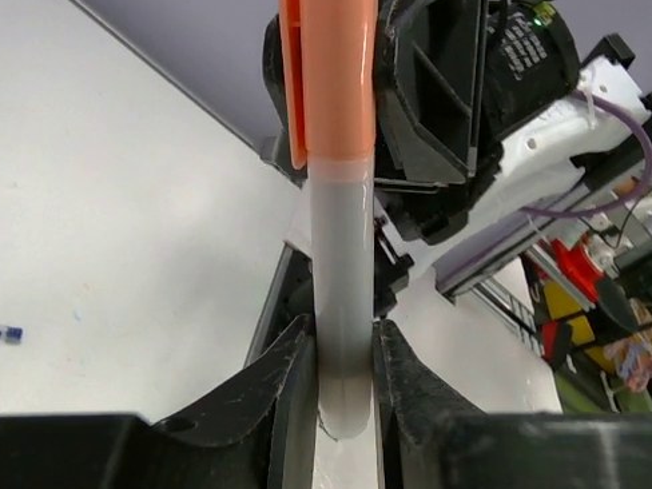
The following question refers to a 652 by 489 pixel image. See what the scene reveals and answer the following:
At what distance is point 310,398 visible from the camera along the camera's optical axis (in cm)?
8.6

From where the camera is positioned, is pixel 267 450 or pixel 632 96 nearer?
pixel 267 450

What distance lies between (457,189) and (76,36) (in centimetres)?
50.5

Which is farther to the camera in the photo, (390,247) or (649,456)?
(390,247)

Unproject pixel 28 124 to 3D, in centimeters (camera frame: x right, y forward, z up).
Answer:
(-26.3, 48.8, 10.6)

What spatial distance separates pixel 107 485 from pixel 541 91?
27.2cm

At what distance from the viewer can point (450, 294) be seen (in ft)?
2.853

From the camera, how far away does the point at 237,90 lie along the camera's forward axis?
0.733 metres

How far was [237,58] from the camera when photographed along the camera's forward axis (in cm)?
70.7

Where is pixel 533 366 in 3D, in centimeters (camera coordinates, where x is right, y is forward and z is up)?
(39.8, 96.3, -23.4)

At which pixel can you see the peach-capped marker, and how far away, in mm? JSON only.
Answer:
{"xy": [336, 195], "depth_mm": 111}

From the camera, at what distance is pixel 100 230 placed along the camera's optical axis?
1.546 ft

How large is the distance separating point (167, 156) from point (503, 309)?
717mm

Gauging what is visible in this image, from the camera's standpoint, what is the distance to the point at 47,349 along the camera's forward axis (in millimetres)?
377

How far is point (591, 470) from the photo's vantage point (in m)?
0.030

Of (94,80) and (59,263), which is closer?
(59,263)

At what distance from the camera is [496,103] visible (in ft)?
0.840

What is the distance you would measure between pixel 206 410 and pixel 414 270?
418mm
